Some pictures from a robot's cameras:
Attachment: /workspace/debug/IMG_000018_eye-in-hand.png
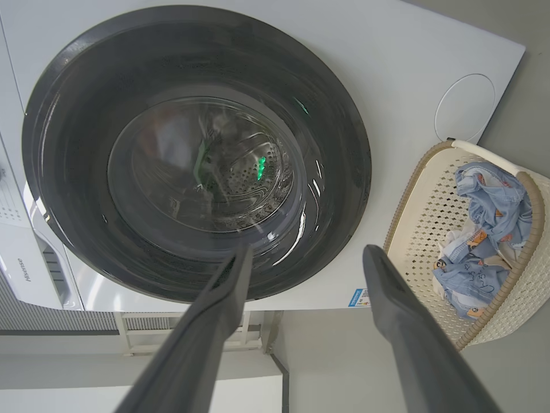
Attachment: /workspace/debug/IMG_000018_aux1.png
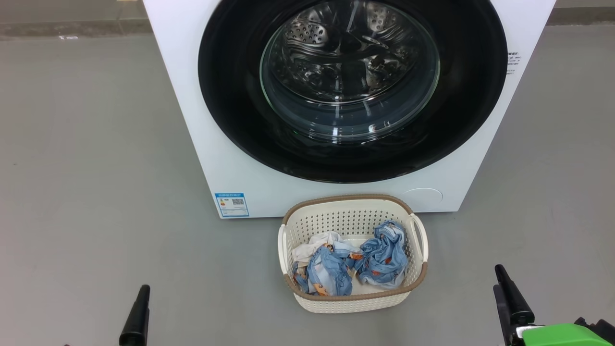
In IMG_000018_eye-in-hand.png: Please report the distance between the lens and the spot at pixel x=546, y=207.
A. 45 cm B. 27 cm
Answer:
B
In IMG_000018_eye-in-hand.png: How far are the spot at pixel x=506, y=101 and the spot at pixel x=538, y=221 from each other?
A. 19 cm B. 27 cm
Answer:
B
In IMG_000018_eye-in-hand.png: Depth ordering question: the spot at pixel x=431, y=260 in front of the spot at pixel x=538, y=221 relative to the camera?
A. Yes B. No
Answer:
B
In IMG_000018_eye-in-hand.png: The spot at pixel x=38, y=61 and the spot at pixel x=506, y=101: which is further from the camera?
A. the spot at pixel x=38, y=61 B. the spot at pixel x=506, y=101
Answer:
B
